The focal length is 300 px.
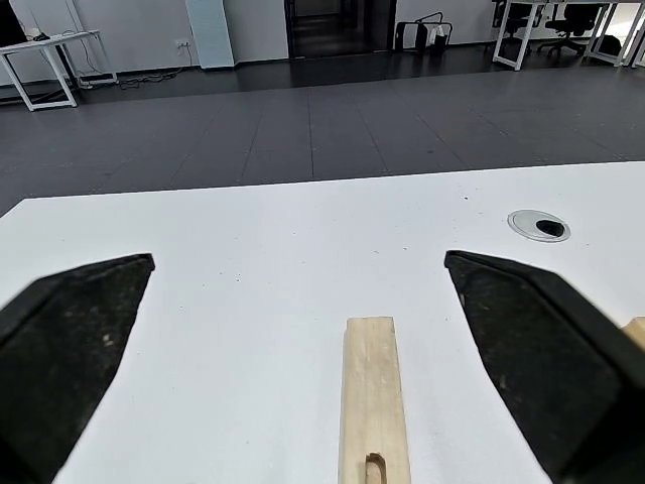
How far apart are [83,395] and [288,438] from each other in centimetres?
16.1

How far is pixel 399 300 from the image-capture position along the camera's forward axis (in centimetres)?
28.3

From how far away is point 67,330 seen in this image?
0.07 metres

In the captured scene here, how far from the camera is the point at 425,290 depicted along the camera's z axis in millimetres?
291

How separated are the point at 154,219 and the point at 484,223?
0.43 meters

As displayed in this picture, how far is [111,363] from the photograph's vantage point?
7.8cm

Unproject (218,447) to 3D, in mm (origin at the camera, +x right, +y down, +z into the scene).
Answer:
(-65, 124, 197)

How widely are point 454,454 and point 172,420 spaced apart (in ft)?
0.61

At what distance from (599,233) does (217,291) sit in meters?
0.42

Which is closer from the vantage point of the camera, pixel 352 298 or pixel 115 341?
pixel 115 341

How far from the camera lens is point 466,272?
8.7 cm

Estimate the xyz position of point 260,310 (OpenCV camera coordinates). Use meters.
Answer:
(-0.056, 0.052, 0.284)

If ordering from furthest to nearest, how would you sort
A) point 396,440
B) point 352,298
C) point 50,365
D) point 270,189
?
point 270,189 → point 352,298 → point 396,440 → point 50,365

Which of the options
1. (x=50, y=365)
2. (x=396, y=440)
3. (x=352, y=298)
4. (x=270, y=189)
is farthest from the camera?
(x=270, y=189)

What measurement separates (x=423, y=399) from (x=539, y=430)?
0.16 metres

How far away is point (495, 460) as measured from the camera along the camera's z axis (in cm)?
18.1

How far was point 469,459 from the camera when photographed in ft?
0.60

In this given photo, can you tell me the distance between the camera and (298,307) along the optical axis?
0.28 meters

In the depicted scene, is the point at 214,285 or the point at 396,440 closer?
the point at 396,440

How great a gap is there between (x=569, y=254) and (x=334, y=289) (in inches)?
9.78

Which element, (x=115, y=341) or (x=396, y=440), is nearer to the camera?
(x=115, y=341)

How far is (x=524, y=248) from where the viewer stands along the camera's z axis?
32.8cm

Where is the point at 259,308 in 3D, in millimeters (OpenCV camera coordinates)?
(-57, 50, 287)
